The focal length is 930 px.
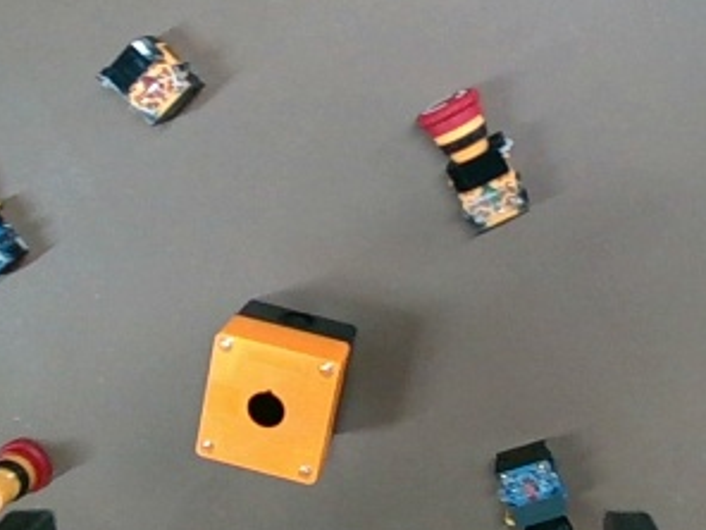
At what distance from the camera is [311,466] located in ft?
1.744

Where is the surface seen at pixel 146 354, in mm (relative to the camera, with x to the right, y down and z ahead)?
(-131, 57, 602)

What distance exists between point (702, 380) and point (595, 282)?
0.088 metres

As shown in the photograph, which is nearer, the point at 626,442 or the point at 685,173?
the point at 685,173

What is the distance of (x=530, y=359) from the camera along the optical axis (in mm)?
558

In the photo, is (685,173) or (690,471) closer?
(685,173)

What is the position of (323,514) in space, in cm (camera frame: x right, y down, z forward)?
(-1.8, 16.2, 61.0)

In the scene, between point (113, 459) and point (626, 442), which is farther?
point (113, 459)

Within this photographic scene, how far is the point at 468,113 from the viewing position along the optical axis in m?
0.498

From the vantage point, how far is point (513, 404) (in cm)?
56.8

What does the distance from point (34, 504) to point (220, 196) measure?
0.258 metres

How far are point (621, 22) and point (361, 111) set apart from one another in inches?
6.09

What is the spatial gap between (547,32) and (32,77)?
309 millimetres

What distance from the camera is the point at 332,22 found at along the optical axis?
0.526 metres

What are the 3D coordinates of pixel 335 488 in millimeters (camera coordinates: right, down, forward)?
(-10, 143, 604)

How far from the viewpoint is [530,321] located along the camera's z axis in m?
0.552

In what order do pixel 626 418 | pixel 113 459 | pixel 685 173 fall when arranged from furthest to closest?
pixel 113 459 → pixel 626 418 → pixel 685 173

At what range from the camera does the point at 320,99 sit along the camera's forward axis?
539 millimetres

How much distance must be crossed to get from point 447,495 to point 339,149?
9.04 inches

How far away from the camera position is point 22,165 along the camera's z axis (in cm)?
58.2

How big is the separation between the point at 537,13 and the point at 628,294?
17.2 cm

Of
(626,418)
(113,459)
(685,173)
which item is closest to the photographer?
(685,173)

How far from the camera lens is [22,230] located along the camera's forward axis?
59.4 centimetres
